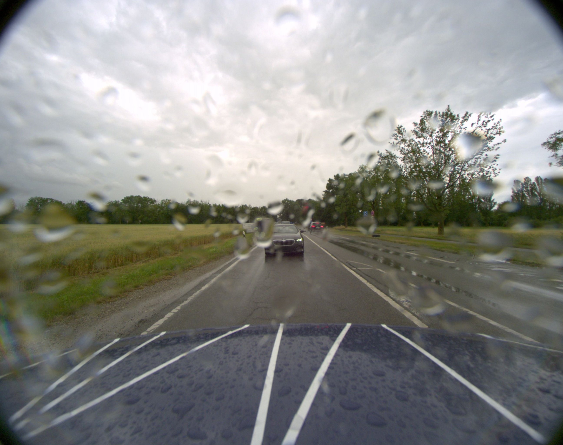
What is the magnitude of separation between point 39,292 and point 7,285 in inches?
26.4

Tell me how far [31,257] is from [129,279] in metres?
3.71

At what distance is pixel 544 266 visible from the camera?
25.7ft

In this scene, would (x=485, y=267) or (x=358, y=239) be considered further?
(x=358, y=239)

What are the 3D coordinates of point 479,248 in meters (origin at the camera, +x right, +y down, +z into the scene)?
(12.56, 1.52, 12.58)

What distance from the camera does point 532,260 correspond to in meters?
9.01

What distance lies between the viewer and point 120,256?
8.73 meters

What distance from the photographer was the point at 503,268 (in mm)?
7571

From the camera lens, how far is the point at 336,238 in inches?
803

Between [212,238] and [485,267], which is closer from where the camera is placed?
[485,267]

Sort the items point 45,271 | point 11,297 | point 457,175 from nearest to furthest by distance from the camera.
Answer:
point 11,297 < point 45,271 < point 457,175

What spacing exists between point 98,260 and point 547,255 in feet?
68.0

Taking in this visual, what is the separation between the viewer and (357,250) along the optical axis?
11.2 meters

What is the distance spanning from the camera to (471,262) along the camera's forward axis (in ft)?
28.5

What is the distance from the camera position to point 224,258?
9.40m

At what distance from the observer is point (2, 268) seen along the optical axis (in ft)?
18.0

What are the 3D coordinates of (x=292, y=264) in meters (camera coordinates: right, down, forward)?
(0.37, 1.55, 7.77)

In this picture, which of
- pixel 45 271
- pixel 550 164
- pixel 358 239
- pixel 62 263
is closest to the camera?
pixel 45 271

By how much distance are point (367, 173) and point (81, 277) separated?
4258 centimetres

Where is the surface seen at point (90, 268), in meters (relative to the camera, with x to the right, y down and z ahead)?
(-7.18, 1.63, 7.40)

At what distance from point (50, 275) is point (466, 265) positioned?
14679 millimetres

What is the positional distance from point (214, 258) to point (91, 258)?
14.9 ft
